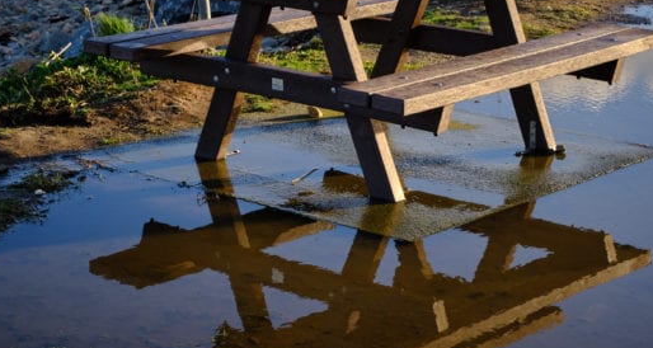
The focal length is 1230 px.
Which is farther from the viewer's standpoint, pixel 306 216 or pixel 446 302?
pixel 306 216

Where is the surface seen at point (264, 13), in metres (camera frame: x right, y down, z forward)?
(-0.33, -0.87, 6.63)

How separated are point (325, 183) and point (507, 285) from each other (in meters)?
1.64

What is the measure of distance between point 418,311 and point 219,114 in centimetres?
235

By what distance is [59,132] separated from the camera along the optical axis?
776 centimetres

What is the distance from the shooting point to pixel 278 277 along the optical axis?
5520 millimetres

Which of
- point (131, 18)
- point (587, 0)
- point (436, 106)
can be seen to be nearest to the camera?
point (436, 106)

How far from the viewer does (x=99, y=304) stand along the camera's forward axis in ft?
17.0

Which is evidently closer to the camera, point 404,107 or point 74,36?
point 404,107

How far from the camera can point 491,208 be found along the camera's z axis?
6.34 m

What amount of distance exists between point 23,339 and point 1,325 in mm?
192

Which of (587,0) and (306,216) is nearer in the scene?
(306,216)

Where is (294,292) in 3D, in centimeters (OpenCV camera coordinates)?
(-14, 52, 534)

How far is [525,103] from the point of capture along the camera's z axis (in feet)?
23.5

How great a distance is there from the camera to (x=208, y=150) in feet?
23.4

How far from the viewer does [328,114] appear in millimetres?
8174

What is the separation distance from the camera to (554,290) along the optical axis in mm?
5330

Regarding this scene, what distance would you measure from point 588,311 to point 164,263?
1.93 meters

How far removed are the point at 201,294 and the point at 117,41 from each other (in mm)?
2208

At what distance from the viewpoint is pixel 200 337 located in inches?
191

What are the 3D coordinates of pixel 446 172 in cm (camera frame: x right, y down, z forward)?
(68, -1, 694)

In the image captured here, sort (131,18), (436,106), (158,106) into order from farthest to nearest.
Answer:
(131,18)
(158,106)
(436,106)

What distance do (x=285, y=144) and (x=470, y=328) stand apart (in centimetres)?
280
